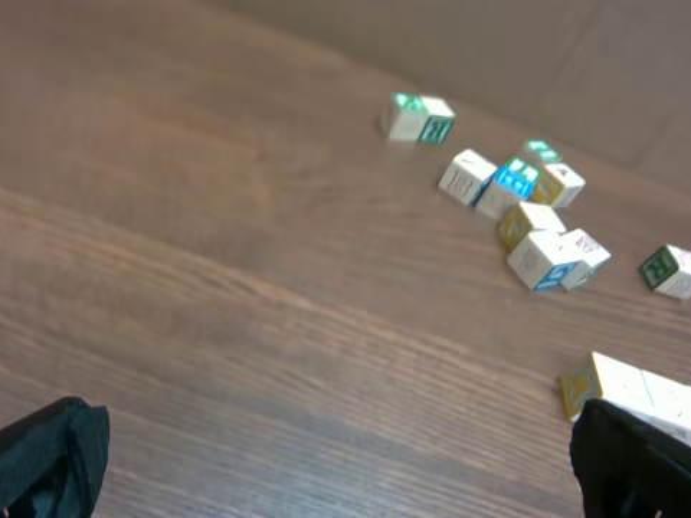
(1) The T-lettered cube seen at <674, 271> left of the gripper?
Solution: no
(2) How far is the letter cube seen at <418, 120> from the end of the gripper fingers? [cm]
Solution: 37.3 cm
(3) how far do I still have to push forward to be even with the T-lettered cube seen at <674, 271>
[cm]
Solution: 25.0 cm
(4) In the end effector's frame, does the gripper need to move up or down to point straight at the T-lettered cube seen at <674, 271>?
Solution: down
